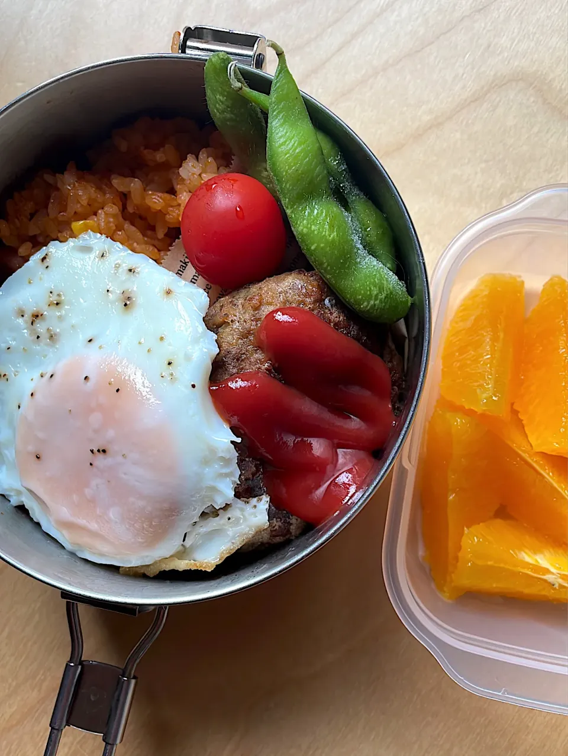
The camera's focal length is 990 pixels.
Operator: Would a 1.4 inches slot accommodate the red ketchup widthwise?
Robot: Nope
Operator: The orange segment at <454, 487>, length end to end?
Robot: 1.9 inches
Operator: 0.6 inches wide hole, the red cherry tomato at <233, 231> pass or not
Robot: Nope
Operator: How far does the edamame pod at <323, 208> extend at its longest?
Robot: 2.7 inches
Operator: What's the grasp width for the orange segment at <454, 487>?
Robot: 0.7 inches
